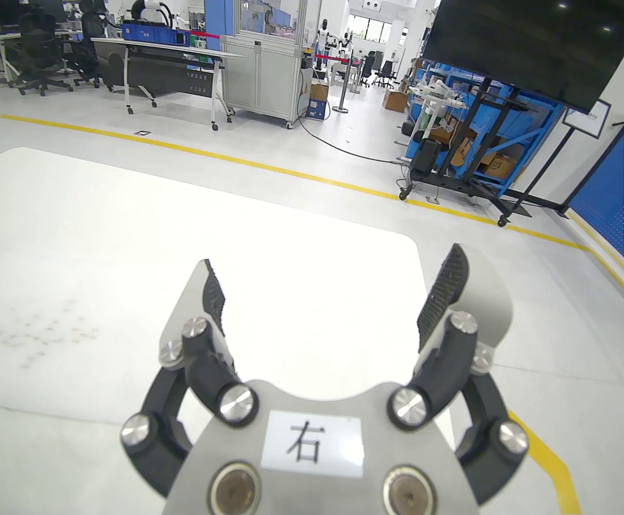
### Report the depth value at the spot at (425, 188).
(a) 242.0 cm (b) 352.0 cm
a

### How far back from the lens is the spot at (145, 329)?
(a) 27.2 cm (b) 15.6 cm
a

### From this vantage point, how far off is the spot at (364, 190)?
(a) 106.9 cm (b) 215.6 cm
b

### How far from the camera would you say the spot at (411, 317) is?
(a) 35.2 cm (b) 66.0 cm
a

